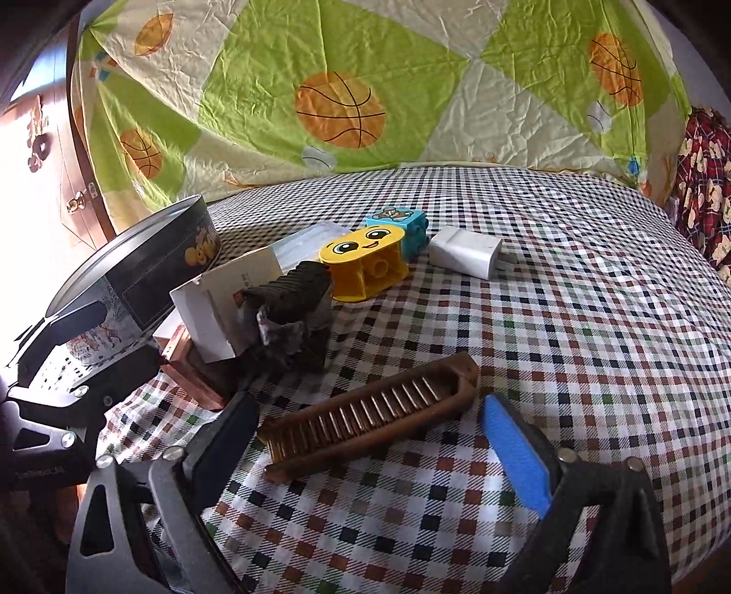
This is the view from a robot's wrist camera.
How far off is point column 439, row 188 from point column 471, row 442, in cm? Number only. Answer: 34.9
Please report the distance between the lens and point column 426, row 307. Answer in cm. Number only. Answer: 17.1
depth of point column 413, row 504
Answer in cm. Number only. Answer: 8.7
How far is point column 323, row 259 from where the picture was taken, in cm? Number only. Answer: 17.4
